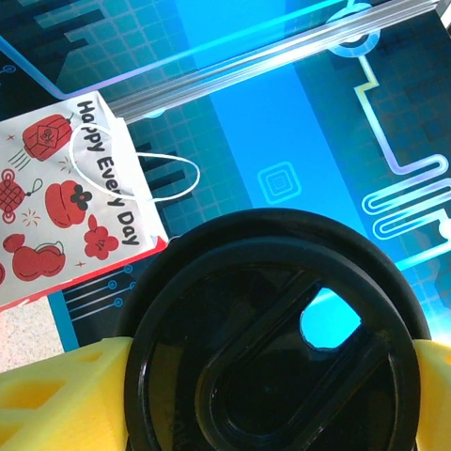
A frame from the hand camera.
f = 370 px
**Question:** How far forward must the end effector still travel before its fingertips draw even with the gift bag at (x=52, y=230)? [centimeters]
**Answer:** About 31.1 cm, forward only.

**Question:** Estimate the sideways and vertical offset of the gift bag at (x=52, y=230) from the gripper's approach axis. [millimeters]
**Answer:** Move the gripper 262 mm left and 130 mm down.

